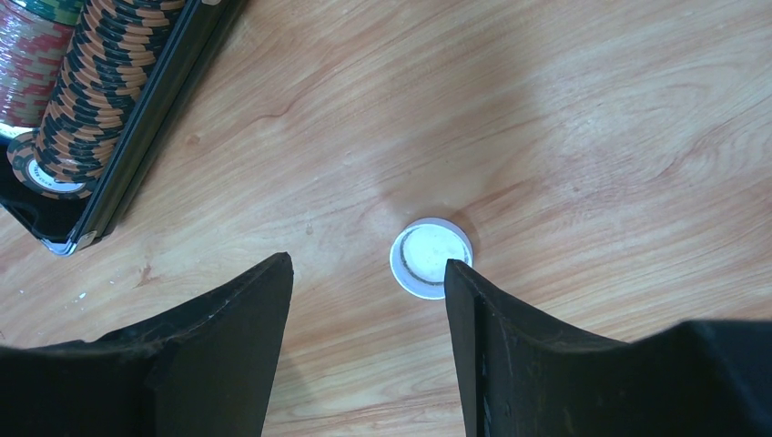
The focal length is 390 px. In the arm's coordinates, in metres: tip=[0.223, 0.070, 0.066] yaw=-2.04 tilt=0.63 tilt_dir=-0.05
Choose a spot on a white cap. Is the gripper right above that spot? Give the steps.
White cap: pixel (432, 241)
Where the gripper would land: (402, 220)
Gap right in the image ≈ 0.016 m
Gap up in the image ≈ -0.010 m
Image right, in the arm's axes = (cos(yaw), sin(yaw)) = (cos(-2.04), sin(-2.04)) = (-0.452, -0.892)
Image up, in the arm's axes = (-sin(yaw), cos(yaw)) = (0.892, -0.452)
Move = gap right × image right + gap up × image up = 0.016 × (-0.452, -0.892) + (-0.010) × (0.892, -0.452) = (-0.016, -0.010) m
Target = tip + move = (0.223, 0.070) + (-0.016, -0.010) = (0.207, 0.060) m
Distance to move = √((-0.016)² + (-0.010)²) = 0.019 m
Lined up (within 0.02 m)? 0.019 < 0.02, so yes
